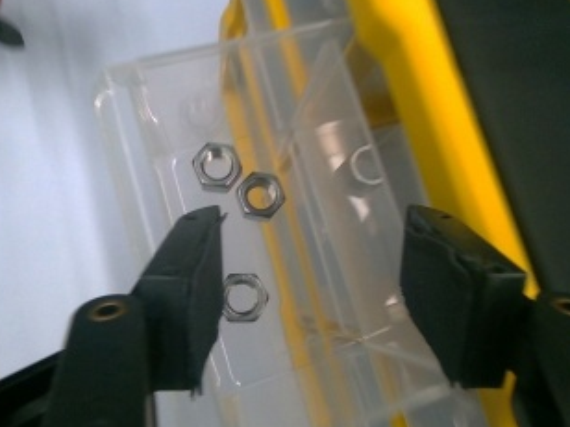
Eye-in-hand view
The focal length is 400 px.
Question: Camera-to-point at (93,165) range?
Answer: 15.6 inches.

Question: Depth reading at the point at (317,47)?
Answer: 5.5 inches.

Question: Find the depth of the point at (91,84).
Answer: 16.2 inches.

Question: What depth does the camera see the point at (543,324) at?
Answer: 2.5 inches.

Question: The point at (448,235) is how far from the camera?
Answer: 3.3 inches.

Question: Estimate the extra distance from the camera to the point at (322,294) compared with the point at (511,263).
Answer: 7.9 inches.

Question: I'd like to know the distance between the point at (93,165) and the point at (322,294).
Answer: 10.6 inches.

